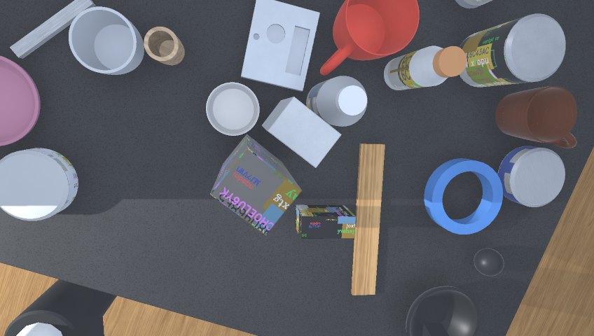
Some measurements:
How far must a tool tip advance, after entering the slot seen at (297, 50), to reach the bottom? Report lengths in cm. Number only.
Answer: 0.6
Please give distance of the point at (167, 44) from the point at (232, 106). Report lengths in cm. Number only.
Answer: 10.9
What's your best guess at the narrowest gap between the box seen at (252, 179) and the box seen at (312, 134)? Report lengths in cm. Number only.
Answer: 2.1
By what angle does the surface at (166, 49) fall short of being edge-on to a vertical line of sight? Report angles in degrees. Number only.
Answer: 90
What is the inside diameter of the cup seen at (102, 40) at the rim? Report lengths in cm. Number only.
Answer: 6.3
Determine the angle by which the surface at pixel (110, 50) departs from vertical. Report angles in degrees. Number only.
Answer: 90
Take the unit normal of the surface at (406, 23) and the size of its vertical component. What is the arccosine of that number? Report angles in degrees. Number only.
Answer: 88
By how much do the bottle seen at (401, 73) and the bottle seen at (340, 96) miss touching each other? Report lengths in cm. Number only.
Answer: 5.7
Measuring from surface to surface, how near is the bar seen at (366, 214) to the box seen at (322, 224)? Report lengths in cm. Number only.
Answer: 1.7
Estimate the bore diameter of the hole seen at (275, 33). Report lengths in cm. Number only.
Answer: 2.4
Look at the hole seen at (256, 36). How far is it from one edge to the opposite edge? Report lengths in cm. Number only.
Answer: 0.8
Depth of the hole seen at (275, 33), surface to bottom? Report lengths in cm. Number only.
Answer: 0.4
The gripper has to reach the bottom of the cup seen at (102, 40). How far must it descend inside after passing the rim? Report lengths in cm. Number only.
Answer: 5.0
